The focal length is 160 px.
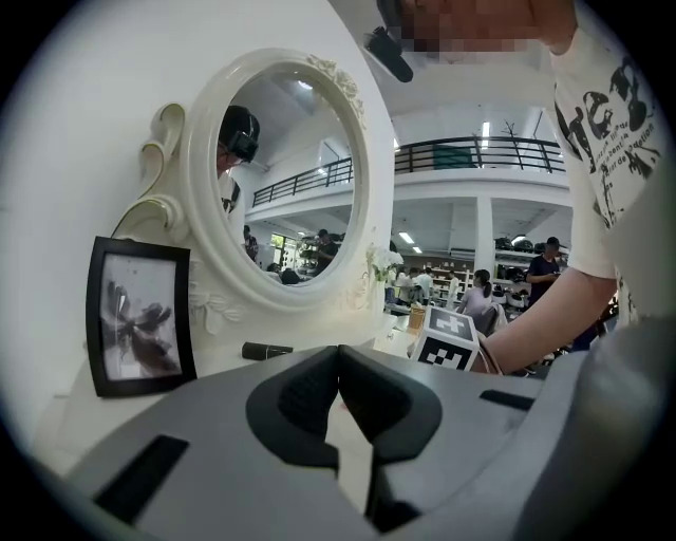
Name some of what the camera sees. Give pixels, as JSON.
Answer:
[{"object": "oval mirror", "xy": [284, 179]}]

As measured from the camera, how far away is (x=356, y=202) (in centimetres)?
54.6

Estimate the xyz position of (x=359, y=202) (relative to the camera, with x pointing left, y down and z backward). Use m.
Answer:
(-0.079, -0.239, -0.542)

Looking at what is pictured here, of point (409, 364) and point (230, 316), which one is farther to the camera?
point (230, 316)

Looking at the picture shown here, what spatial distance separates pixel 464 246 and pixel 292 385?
578.9 centimetres

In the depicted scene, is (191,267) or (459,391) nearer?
(459,391)

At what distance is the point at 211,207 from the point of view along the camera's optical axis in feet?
0.55

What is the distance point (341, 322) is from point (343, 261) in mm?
185

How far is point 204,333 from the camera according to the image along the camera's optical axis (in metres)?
0.18

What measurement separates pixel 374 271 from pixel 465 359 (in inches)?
20.40

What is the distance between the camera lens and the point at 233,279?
206 mm

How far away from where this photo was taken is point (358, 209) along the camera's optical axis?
54.1cm

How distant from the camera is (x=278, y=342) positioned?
10.52 inches

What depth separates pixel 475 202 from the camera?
209.0 cm

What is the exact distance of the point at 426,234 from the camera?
428.8cm

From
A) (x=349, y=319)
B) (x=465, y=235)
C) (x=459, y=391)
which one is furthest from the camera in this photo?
(x=465, y=235)

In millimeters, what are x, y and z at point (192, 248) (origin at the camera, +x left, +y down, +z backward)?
(186, -26, -163)

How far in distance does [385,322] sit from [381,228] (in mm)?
411
